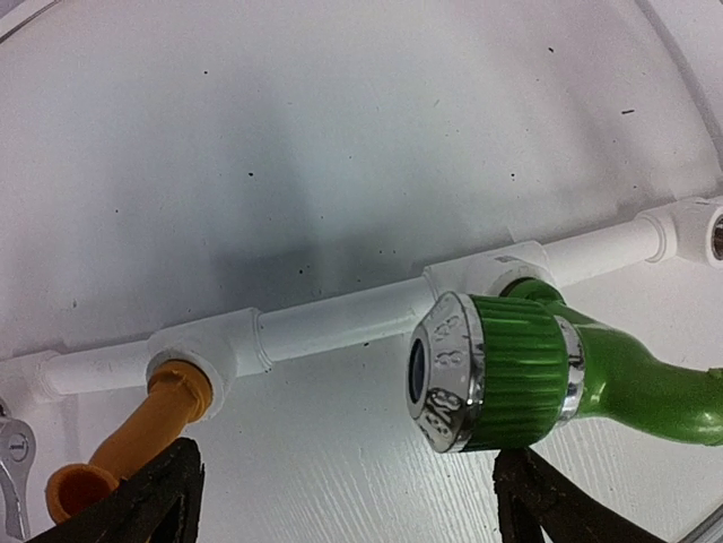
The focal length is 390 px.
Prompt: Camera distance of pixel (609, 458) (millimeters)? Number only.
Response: 186

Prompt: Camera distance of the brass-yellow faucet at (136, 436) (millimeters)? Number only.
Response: 105

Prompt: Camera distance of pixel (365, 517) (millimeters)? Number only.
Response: 189

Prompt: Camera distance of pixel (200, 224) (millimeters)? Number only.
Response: 224

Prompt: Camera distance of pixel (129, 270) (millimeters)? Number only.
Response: 222

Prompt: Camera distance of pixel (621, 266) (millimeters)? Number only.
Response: 187

